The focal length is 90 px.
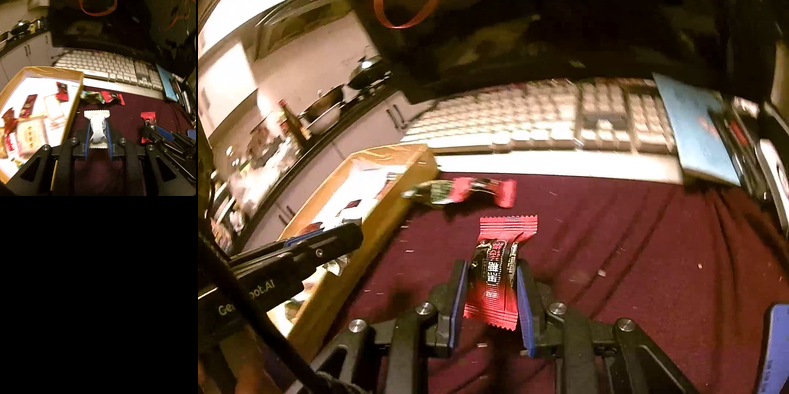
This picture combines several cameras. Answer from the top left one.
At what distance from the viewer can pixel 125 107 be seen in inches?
9.27

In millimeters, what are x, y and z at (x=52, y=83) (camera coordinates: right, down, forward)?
(-134, -44, 251)

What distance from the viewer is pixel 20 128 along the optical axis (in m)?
0.13

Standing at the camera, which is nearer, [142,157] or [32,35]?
[142,157]

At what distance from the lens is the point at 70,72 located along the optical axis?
0.807 feet

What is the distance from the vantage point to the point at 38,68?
0.793 ft

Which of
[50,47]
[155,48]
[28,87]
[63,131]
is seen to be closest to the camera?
[63,131]

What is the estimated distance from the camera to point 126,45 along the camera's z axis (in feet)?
1.01

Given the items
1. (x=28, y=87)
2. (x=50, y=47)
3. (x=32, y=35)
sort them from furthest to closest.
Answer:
(x=50, y=47), (x=32, y=35), (x=28, y=87)

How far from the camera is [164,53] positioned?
0.960 feet

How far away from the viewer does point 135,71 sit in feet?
1.03

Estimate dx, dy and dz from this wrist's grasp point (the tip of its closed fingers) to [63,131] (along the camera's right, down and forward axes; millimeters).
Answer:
(-53, 15, 0)

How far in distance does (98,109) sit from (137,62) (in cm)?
26.1

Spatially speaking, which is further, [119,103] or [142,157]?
[119,103]

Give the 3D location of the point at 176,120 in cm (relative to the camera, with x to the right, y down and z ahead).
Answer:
(26.5, 7.3, 22.3)

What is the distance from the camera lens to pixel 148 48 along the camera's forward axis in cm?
29.8

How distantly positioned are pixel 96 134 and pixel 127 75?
24.1 cm

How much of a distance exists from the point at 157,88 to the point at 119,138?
0.30m

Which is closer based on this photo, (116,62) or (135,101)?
(135,101)

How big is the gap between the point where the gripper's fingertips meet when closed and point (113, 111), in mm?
99

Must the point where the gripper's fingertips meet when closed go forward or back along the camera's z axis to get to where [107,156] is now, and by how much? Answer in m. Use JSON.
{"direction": "forward", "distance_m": 0.020}

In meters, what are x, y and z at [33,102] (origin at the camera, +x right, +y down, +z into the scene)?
(-0.164, 0.010, 0.196)

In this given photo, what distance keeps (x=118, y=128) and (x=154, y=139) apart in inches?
3.46

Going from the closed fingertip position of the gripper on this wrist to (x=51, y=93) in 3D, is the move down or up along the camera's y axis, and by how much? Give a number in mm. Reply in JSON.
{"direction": "up", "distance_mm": 50}

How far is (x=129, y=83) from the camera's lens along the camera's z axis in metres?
0.29

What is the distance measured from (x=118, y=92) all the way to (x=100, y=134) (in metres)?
0.18

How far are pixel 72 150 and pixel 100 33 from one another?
0.35 m
